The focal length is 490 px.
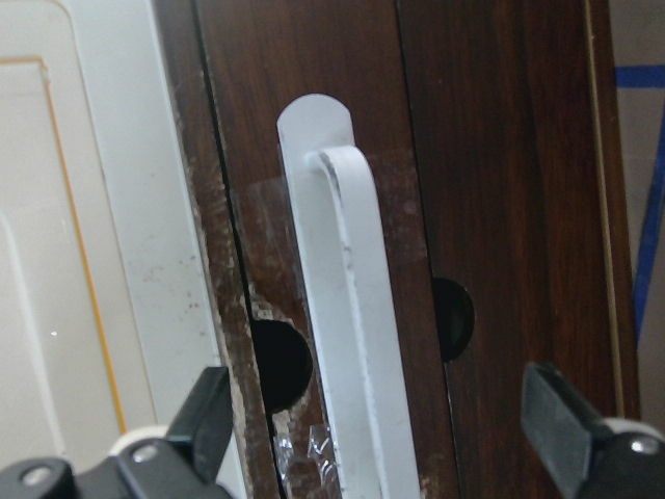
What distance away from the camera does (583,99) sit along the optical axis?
0.762 feet

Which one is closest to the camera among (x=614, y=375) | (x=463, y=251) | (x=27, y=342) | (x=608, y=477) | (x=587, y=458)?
(x=608, y=477)

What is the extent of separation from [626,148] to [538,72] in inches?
2.39

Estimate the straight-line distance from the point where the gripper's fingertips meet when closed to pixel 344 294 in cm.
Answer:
3.7

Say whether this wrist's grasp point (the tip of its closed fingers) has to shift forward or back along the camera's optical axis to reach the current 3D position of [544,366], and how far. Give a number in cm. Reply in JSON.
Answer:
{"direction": "back", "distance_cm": 2.5}

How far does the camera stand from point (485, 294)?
0.732ft

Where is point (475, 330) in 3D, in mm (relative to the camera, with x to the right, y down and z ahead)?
(62, 38, 223)

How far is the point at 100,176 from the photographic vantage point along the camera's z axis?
0.569ft

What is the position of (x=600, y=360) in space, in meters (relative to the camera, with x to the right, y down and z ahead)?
(0.132, 0.057, 0.247)

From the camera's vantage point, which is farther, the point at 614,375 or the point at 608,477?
the point at 614,375

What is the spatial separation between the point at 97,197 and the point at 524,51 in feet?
0.624

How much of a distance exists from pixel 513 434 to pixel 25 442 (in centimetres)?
20.6

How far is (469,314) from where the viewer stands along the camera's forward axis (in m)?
0.221

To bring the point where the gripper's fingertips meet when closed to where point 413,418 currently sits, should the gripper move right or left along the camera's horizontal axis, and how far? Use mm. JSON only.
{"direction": "right", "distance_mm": 21}

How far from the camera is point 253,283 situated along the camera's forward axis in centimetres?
18.8

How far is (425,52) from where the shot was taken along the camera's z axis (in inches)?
8.08

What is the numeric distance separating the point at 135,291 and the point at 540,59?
7.94 inches

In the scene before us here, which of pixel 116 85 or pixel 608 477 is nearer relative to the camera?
pixel 608 477

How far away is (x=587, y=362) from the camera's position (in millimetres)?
244

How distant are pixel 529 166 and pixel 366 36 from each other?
95 millimetres

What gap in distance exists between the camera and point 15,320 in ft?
0.553

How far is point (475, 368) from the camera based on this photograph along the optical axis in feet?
0.735

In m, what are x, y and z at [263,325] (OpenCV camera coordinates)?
(-0.030, 0.031, 0.191)

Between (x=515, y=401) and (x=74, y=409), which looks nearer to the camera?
(x=74, y=409)

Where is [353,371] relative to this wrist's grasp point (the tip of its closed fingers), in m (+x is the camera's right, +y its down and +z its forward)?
(-0.006, 0.010, 0.032)

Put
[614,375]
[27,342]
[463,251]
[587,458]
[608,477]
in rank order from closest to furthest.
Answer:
[608,477] < [587,458] < [27,342] < [463,251] < [614,375]

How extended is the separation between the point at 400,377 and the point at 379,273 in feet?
0.126
